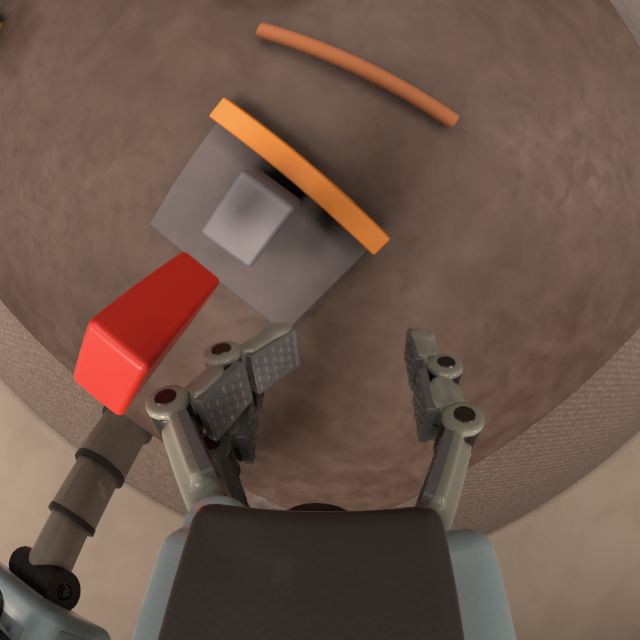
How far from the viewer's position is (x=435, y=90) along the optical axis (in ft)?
0.67

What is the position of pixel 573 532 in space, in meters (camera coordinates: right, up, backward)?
(2.174, -1.823, -1.545)

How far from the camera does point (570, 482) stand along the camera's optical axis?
1.83 metres

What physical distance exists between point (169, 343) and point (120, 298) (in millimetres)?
22

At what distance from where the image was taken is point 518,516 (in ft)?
6.78

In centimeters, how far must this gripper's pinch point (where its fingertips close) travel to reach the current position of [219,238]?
13.5

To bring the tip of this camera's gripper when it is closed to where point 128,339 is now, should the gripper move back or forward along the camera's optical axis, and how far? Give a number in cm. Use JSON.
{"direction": "back", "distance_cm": 6.7}

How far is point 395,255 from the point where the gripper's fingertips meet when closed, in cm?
17.1

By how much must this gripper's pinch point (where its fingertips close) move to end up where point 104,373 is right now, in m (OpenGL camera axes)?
(-0.073, -0.001, 0.066)

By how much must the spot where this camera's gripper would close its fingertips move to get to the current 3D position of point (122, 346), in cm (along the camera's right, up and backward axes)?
(-6.2, 0.9, 7.0)

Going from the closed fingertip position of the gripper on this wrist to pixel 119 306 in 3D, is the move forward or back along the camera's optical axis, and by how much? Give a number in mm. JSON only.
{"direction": "back", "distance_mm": 62}

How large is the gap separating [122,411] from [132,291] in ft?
0.14

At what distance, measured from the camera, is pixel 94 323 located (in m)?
0.07

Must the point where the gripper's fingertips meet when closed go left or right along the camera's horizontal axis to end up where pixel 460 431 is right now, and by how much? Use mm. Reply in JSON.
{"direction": "right", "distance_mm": 38}

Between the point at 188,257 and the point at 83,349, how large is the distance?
0.07 meters

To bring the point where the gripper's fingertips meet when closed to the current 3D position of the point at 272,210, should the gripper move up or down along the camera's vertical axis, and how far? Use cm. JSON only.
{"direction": "up", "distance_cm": 9.4}

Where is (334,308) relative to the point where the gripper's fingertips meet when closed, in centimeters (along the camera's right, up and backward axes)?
(0.9, 2.8, -16.7)

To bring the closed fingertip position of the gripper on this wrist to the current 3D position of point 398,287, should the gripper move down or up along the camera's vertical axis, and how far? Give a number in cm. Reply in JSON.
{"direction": "up", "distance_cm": 4.8}

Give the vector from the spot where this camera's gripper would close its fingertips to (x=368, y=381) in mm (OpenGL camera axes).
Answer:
(51, -56, -210)

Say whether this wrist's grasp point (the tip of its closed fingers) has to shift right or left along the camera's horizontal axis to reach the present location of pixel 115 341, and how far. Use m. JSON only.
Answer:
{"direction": "left", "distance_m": 0.064}
